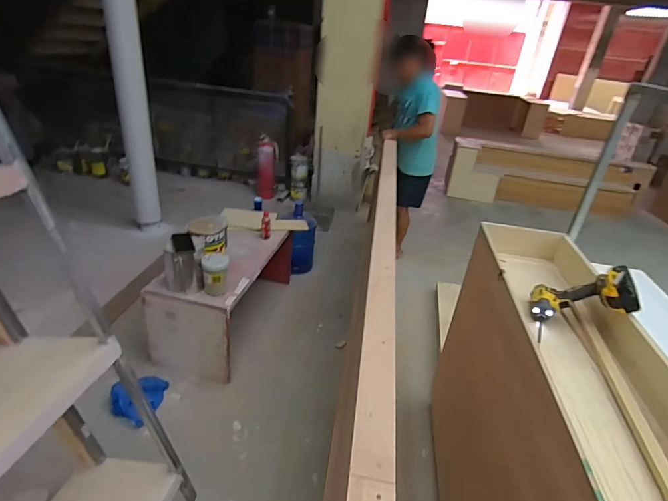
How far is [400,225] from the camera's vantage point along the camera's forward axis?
265.8 centimetres

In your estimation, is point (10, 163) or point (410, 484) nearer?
point (10, 163)

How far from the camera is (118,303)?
6.842ft

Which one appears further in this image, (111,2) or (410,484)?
(111,2)

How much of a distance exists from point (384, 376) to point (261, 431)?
100.0cm

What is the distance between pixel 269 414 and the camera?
5.383 feet

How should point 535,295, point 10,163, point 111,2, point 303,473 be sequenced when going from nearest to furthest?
1. point 10,163
2. point 535,295
3. point 303,473
4. point 111,2

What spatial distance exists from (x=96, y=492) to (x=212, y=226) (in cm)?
105.7

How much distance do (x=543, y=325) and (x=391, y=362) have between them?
0.483 m

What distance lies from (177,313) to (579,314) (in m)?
1.435

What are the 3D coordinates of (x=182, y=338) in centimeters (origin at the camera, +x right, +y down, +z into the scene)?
(-63.9, 37.3, 164.8)

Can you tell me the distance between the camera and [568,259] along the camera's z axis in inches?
51.55

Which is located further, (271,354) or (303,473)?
(271,354)

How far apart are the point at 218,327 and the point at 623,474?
4.560ft

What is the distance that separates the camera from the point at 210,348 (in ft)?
5.406

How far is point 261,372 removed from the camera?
1.837m

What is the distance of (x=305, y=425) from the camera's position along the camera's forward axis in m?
1.622

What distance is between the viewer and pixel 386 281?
3.540ft

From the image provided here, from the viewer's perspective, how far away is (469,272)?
140.8cm

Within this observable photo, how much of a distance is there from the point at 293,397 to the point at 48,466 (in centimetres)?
90.6

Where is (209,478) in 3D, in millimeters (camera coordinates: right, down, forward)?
(-449, 822, 1394)

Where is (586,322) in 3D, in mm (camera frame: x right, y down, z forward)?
(672, 192, 1026)

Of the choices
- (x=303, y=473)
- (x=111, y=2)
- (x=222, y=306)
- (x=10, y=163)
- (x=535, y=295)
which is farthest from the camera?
(x=111, y=2)
